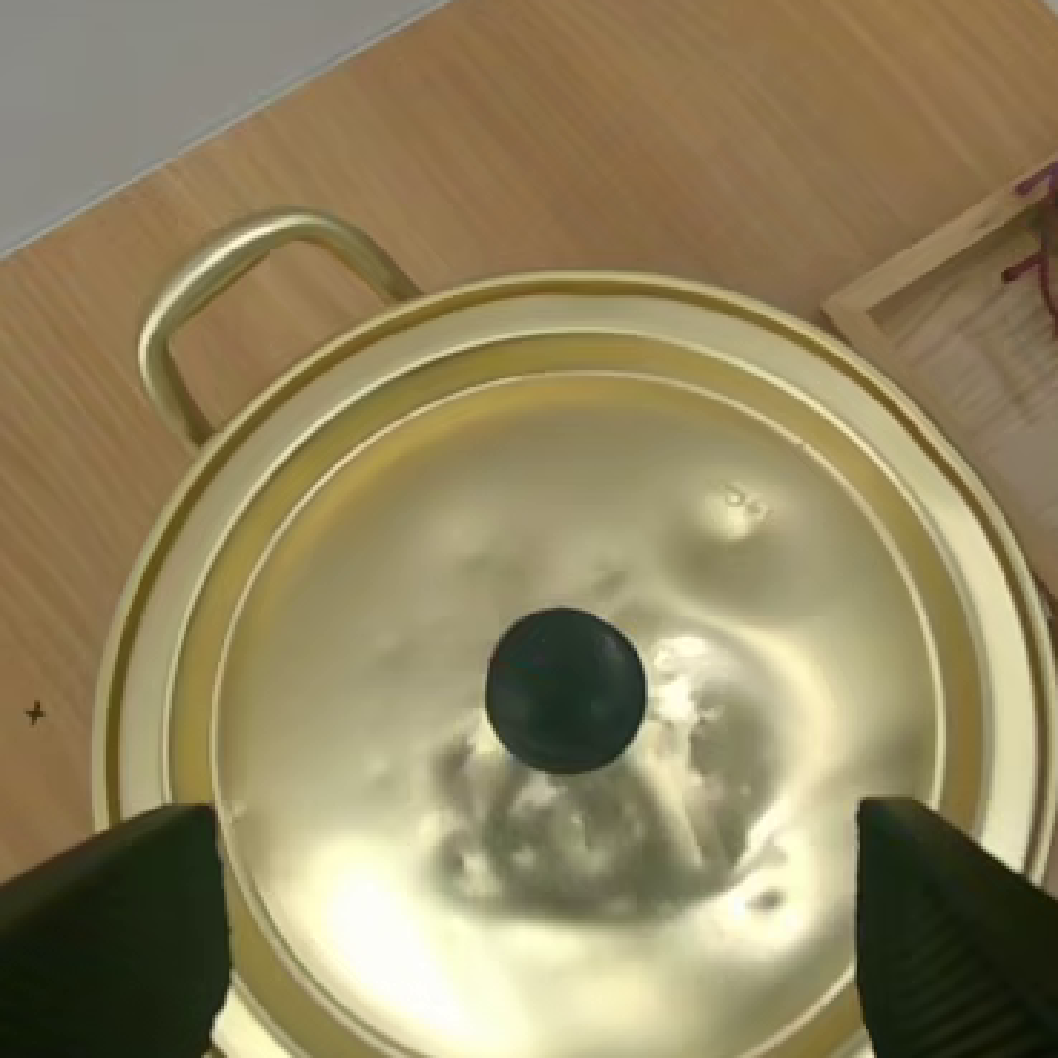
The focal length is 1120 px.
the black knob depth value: 17 cm
